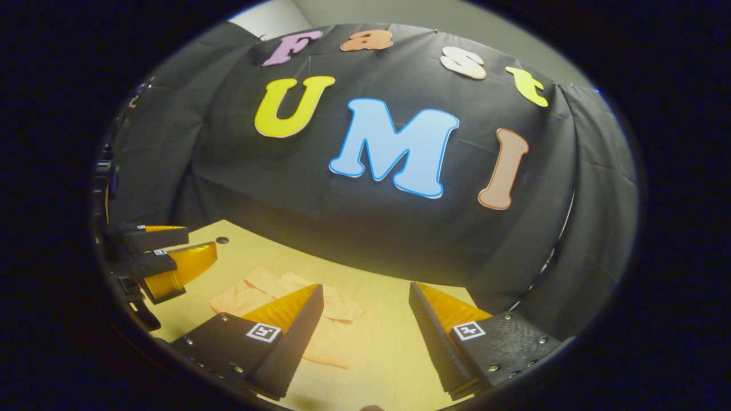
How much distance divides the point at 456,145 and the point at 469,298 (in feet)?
2.006

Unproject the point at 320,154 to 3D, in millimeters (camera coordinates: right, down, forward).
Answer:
(-143, -199, 543)

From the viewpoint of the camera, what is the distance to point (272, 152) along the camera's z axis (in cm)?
55.8

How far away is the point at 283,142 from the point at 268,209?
27.6 cm

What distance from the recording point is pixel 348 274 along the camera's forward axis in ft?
1.879

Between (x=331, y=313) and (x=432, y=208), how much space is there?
1.444 ft

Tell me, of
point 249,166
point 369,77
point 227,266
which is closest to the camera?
point 227,266

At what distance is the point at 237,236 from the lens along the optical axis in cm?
57.2

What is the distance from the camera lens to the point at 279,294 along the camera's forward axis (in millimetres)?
380

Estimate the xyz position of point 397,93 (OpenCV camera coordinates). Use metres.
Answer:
(0.100, -0.422, 0.464)

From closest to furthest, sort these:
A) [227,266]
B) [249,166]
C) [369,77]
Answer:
1. [227,266]
2. [369,77]
3. [249,166]

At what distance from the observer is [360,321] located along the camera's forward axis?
37.9 centimetres

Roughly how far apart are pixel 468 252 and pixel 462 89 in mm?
647

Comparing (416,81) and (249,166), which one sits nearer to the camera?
(416,81)

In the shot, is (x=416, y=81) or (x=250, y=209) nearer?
(x=416, y=81)

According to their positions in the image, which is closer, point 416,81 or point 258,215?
point 416,81

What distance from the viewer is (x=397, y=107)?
47.5 centimetres

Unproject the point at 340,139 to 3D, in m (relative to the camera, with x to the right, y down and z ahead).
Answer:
(-0.078, -0.249, 0.526)

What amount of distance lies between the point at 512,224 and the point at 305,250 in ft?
2.556

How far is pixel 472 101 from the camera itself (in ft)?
1.383

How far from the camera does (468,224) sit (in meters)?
0.537

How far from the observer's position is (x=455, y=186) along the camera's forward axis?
502 mm

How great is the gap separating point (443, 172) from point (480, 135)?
194mm
